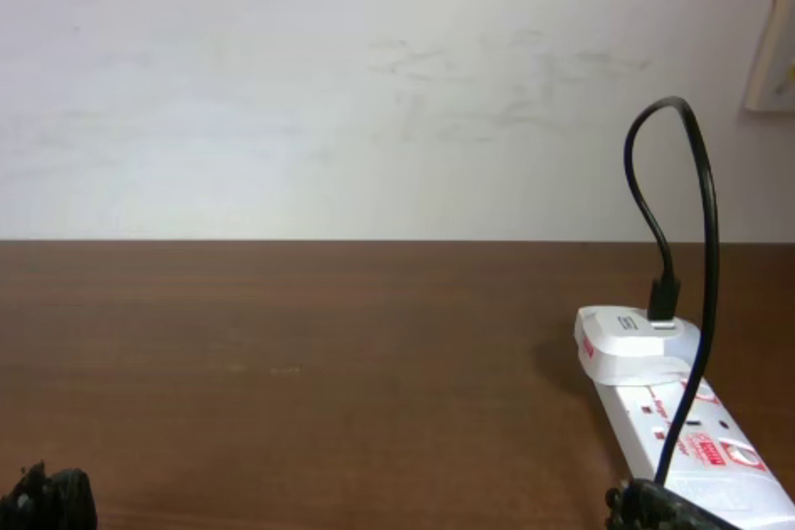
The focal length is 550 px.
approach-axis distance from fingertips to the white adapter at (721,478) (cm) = 14.6
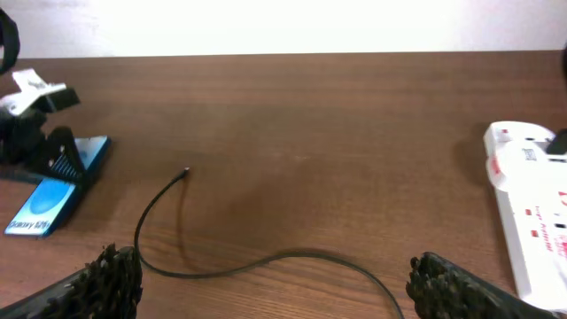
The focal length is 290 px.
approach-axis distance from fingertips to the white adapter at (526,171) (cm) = 17.4
